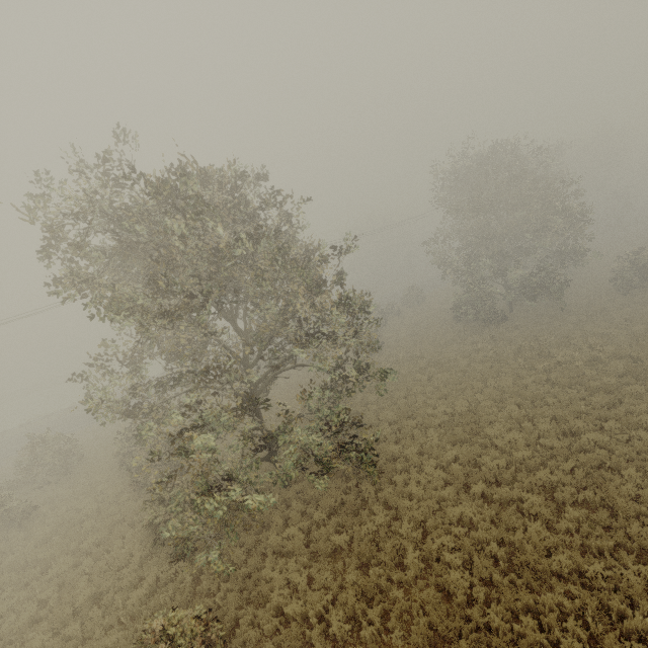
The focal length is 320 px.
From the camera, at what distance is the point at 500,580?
28.0 feet

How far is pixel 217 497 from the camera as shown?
918 cm

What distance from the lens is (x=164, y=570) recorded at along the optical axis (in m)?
12.0

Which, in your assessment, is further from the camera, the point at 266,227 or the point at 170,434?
the point at 266,227

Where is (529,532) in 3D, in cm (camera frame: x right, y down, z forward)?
(604, 613, 954)

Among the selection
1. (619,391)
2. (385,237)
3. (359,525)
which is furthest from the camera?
(385,237)

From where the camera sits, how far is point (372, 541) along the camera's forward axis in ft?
36.3

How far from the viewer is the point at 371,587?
9.24 meters

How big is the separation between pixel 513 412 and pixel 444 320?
1783 cm

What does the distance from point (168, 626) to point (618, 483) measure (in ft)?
45.7

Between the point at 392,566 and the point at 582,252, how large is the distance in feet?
84.0

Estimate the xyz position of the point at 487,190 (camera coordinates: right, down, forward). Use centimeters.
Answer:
(1227, -999, 2431)

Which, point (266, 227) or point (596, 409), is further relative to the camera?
point (596, 409)

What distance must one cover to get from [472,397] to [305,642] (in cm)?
1307

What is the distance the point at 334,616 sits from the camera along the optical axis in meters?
8.66

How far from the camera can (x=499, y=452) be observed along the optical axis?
13.2 m

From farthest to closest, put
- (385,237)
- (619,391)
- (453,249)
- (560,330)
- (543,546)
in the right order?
1. (385,237)
2. (453,249)
3. (560,330)
4. (619,391)
5. (543,546)

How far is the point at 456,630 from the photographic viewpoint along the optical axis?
25.6 feet

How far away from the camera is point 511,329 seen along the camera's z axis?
2569cm

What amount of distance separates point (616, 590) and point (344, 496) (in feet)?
26.3

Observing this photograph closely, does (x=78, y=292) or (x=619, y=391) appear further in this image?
(x=619, y=391)

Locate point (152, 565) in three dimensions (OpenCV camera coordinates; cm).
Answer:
(-663, 933, 1252)
